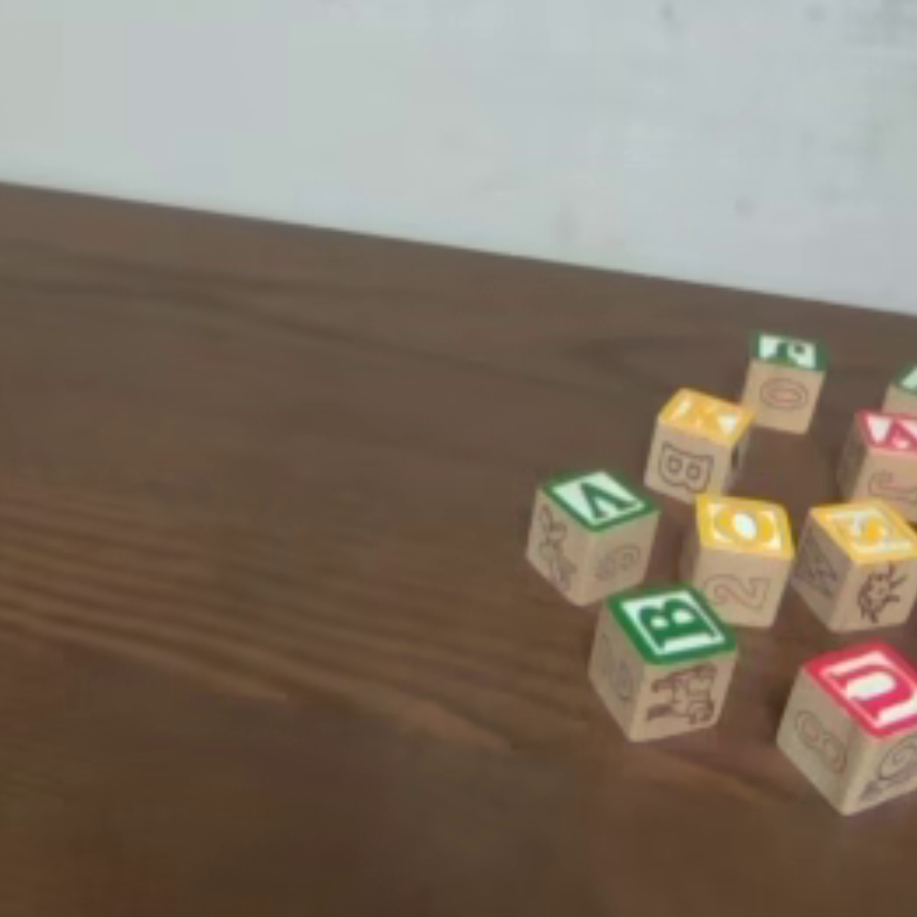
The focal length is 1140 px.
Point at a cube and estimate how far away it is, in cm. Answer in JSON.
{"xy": [869, 708], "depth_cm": 30.0}
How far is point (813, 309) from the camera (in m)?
0.589
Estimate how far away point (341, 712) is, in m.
0.328
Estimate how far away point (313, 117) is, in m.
0.612
